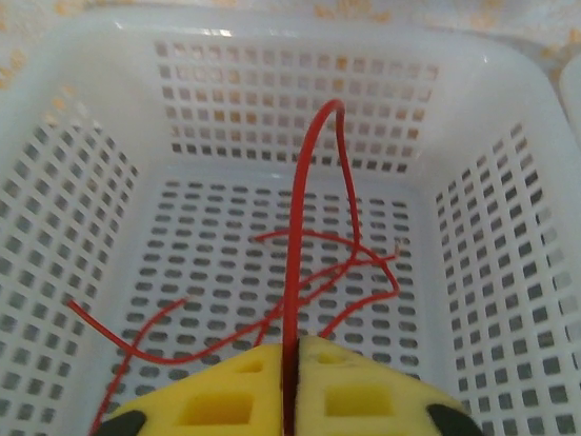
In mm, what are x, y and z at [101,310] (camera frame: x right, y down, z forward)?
(-106, 52, 232)

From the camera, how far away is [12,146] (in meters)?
0.180

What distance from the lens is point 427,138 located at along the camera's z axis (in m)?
0.263

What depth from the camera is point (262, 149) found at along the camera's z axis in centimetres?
28.1

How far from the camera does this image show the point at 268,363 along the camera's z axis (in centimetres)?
7.9

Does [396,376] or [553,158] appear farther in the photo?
[553,158]

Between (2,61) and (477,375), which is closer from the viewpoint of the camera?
(477,375)

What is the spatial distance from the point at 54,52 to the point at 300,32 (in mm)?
128

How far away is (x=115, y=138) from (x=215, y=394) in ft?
0.702

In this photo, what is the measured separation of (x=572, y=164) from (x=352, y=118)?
123mm

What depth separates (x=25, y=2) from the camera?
23.8 centimetres

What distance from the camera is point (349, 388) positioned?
0.235 ft

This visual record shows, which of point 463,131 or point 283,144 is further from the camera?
point 283,144

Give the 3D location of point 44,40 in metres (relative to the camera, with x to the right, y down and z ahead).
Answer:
(-0.127, -0.092, 0.210)

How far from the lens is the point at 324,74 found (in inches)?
9.44

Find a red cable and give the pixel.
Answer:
[298,228]

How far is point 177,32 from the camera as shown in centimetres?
22.6

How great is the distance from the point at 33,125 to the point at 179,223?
104mm
